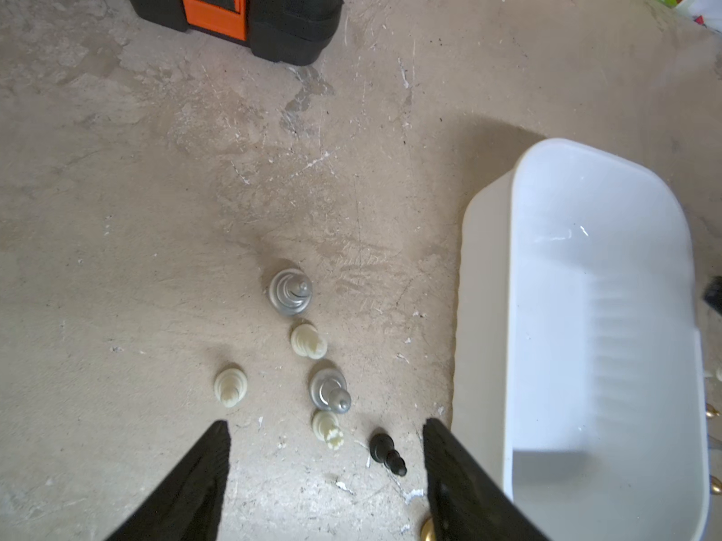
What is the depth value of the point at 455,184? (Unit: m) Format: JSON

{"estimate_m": 0.266}

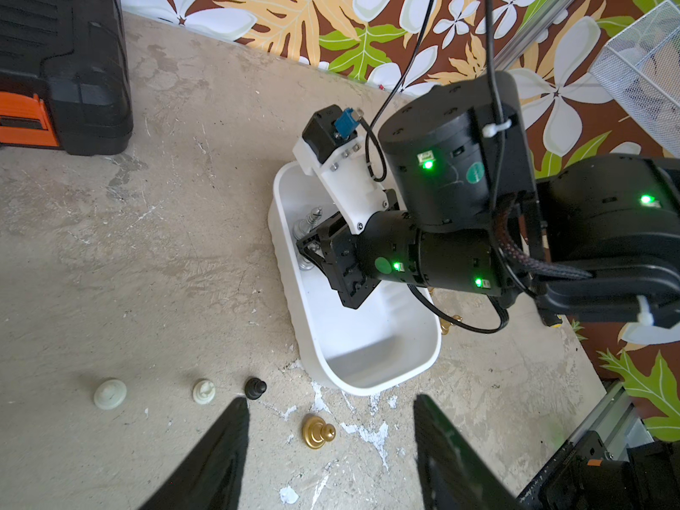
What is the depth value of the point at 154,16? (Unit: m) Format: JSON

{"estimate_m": 0.425}

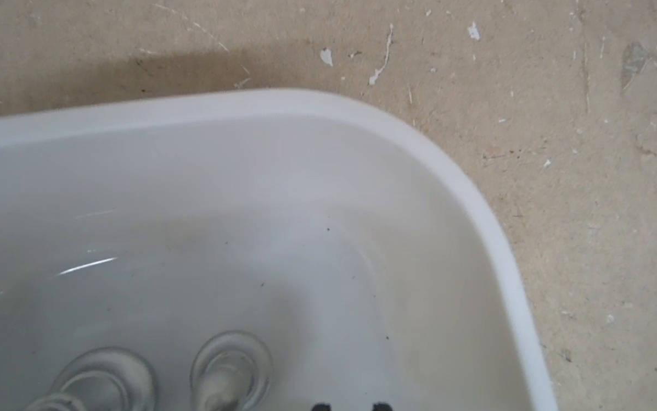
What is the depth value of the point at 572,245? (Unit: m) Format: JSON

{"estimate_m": 0.152}

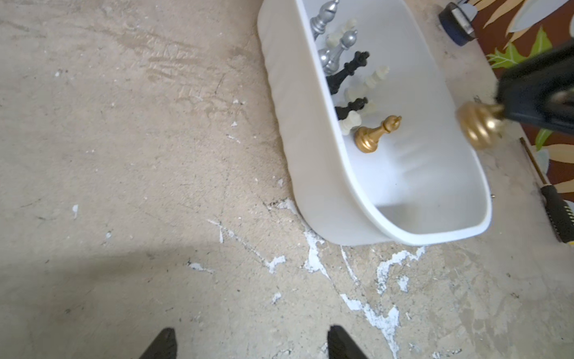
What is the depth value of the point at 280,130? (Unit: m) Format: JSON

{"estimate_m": 0.217}

